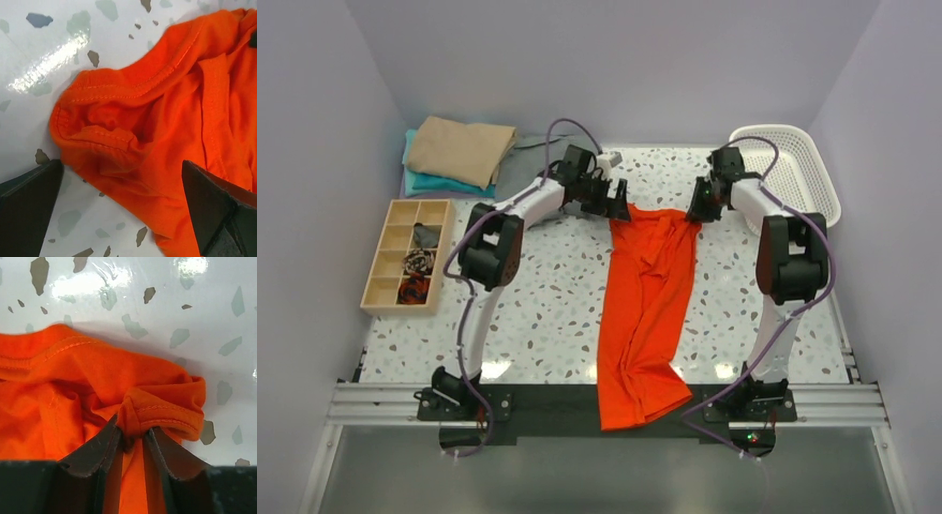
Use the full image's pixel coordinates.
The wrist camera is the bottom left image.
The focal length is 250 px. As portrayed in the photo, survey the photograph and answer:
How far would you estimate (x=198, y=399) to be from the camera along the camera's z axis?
147 mm

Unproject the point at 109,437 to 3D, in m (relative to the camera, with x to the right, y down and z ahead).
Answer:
(-0.008, 0.021, 0.102)

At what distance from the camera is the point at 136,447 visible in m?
0.141

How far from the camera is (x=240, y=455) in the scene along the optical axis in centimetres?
17.1

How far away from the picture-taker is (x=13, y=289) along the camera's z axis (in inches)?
7.10

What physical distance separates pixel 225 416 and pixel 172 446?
0.087 metres

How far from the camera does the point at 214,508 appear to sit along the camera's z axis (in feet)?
0.097

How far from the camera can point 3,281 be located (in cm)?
18.0

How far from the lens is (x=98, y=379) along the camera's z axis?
0.512 feet

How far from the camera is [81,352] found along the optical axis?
0.157 metres

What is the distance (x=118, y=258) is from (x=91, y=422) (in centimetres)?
10.7

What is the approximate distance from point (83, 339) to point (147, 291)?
5.0 cm

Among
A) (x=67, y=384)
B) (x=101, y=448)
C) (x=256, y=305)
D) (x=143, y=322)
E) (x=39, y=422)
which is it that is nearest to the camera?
(x=101, y=448)

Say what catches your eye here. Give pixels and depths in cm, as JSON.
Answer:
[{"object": "orange-red t-shirt", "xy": [53, 390], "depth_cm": 17.9}]

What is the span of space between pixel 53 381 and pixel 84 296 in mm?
64

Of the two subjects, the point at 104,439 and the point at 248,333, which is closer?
the point at 104,439

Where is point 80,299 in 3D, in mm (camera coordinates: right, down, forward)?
(-32, -57, 166)

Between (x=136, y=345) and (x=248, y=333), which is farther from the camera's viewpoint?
(x=136, y=345)
